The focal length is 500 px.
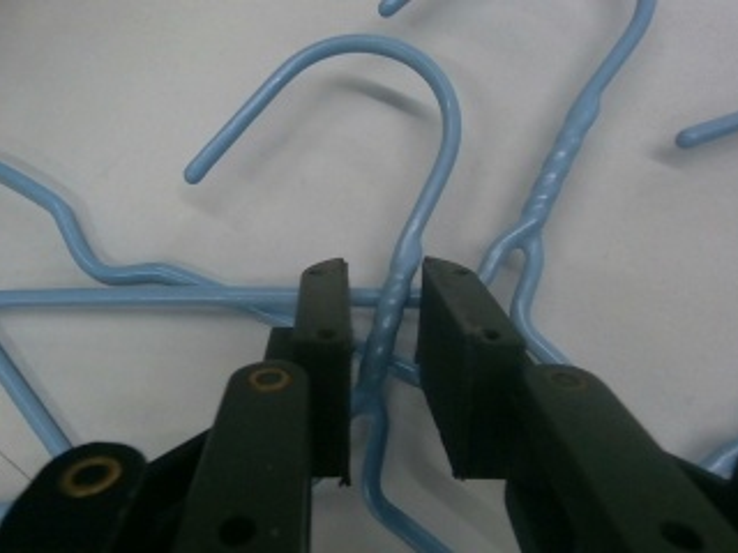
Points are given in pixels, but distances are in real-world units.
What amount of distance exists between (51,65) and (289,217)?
0.09 m

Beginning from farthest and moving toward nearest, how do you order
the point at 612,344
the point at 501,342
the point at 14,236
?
the point at 14,236
the point at 612,344
the point at 501,342

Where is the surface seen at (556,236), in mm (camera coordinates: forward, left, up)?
(120, -44, 9)

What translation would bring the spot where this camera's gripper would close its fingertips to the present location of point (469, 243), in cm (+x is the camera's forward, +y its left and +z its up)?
(0.9, -2.2, 1.4)

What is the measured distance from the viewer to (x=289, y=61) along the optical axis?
0.13 metres

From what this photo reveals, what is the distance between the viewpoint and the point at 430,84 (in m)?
0.13

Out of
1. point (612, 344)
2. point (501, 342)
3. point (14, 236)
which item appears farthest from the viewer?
point (14, 236)

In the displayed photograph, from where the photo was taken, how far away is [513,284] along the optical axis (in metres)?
0.12

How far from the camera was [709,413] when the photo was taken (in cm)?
11.0

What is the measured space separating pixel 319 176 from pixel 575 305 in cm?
6.9

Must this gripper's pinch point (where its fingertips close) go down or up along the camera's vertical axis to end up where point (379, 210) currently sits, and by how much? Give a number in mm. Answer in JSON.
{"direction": "up", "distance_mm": 23}

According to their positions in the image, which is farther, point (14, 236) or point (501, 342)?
point (14, 236)

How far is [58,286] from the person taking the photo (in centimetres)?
13.1

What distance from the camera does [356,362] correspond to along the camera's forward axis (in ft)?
0.38

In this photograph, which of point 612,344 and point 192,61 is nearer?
point 612,344

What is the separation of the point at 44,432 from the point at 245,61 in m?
0.11

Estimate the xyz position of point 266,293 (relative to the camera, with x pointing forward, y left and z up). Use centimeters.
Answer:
(12.2, 2.5, -0.4)

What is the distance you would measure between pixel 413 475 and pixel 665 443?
54 millimetres

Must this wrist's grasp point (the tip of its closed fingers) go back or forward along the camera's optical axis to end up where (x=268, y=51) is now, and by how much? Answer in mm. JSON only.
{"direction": "forward", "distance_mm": 25}

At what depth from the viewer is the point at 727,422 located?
10.9 cm

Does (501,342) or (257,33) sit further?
(257,33)

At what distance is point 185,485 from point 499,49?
0.12 metres

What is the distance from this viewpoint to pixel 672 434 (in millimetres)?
110

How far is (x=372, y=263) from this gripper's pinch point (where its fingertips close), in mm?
14

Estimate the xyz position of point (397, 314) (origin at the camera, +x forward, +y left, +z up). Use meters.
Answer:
(0.094, -0.005, -0.007)

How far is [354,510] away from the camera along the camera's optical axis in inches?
4.47
